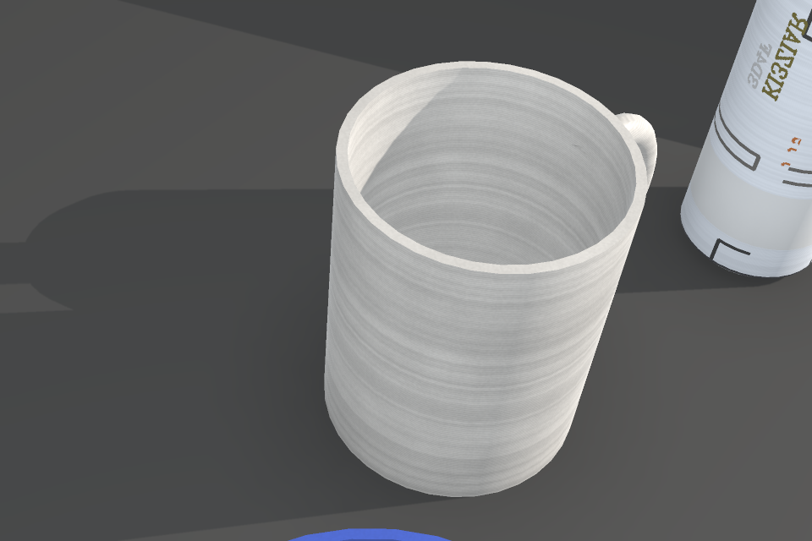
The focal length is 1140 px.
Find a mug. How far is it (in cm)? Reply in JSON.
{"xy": [458, 330], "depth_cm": 29.3}
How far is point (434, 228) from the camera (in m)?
0.377
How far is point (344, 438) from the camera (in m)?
0.359
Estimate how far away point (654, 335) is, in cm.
40.2
